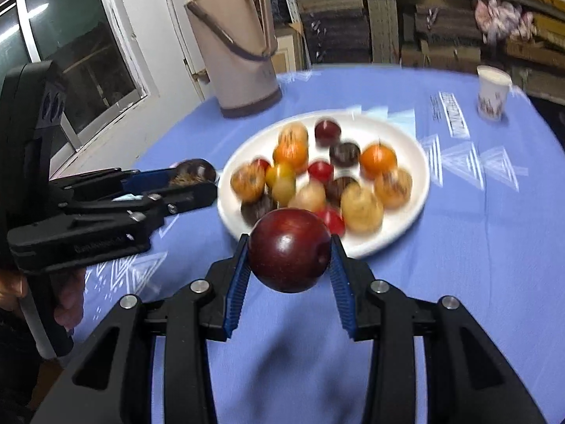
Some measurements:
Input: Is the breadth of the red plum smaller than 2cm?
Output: nope
